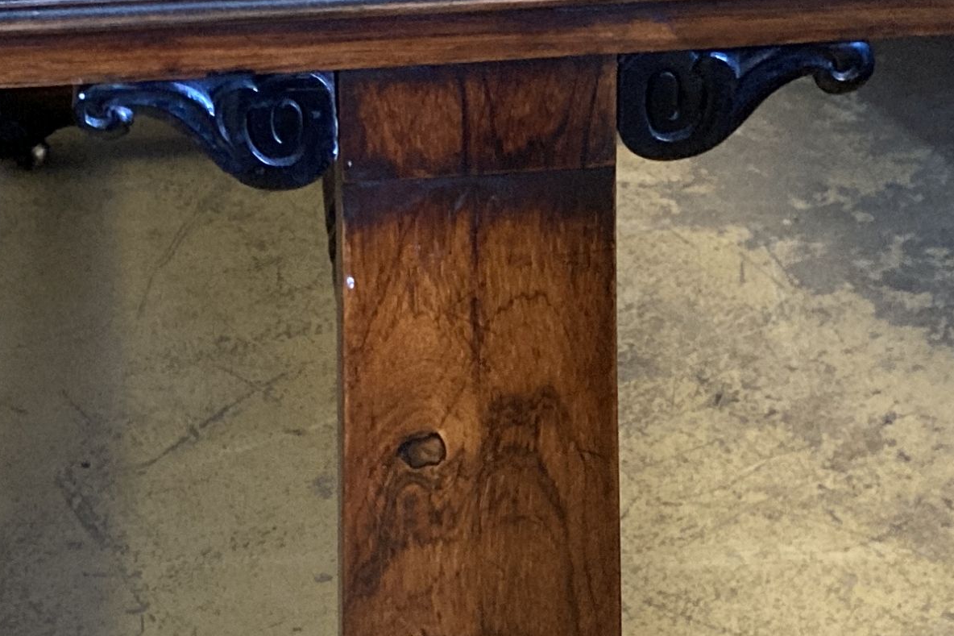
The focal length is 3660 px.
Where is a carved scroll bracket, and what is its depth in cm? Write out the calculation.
Position in the image: (719, 93)
Opposite edges: (620, 118), (874, 54)
Span in the image = √((874 - 620)² + (118 - 54)²) = 262 px
Physical span ≈ 8.5 cm
Distance from the camera = focal length · physical span / span in the image = 3660 · 8.5 / 262 = 118.7 cm
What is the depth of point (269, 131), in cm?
117.1
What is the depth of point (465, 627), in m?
1.27
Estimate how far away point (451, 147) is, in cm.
118.5
